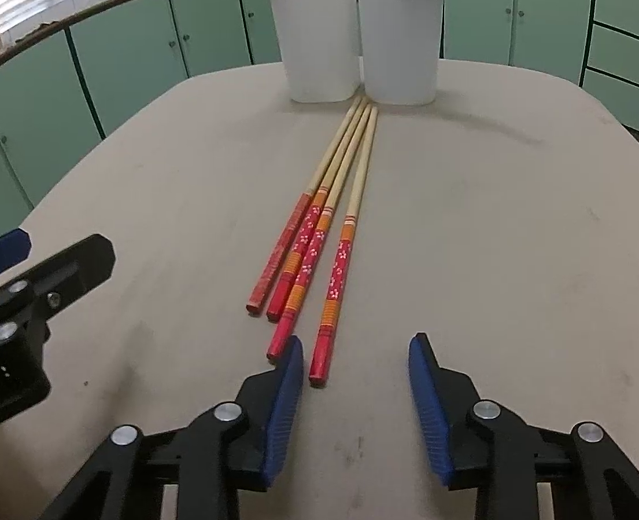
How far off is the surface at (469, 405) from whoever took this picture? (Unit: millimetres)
Approximately 81 mm.
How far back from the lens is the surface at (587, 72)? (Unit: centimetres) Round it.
Looks like 112 cm.
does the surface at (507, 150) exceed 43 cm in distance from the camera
nope
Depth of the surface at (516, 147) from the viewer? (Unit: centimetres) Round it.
22 cm or so.
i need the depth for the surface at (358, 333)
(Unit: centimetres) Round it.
Close to 14 cm.
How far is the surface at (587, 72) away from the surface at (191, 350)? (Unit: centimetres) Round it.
It comes to 184 cm.
